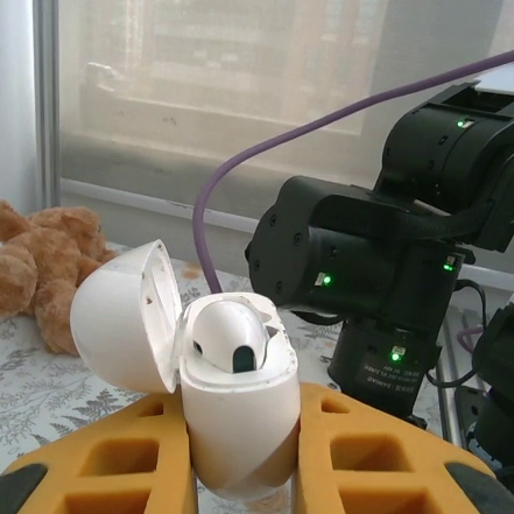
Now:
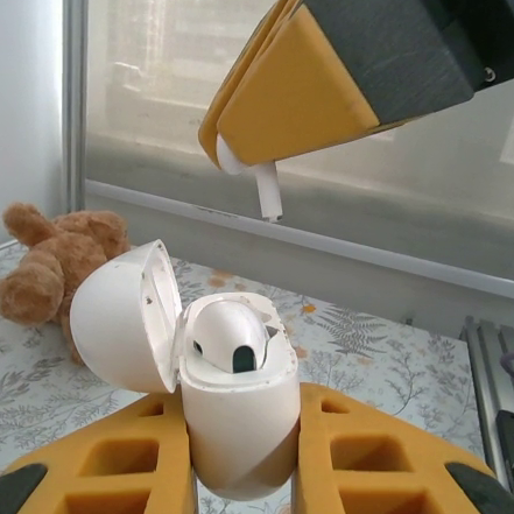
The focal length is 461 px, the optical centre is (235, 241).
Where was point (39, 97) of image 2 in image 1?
[11, 97]
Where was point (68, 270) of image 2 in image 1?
[41, 264]
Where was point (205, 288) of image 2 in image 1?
[180, 280]
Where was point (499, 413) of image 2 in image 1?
[457, 388]
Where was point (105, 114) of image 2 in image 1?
[79, 114]
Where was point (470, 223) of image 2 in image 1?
hidden
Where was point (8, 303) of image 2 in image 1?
out of view
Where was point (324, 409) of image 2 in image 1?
on the gripper
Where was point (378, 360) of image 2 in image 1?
hidden
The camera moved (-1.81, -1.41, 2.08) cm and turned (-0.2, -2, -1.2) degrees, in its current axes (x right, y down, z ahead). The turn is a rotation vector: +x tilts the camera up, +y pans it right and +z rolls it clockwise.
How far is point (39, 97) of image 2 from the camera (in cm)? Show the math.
Match in image 1: (11, 97)
Lens distortion: small
Without the rotation = (11, 97) rotated by (0.2, 2, 1.2) degrees = (33, 93)
Disparity in x = 33 - 39 = -6 px, too small to triangulate
Depth ≈ 79.9 cm
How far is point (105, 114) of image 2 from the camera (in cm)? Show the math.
Match in image 1: (79, 114)
Lens distortion: small
Without the rotation = (79, 114) rotated by (0.2, 2, 1.2) degrees = (99, 111)
Disparity in x = 99 - 105 = -6 px, too small to triangulate
Depth ≈ 88.8 cm
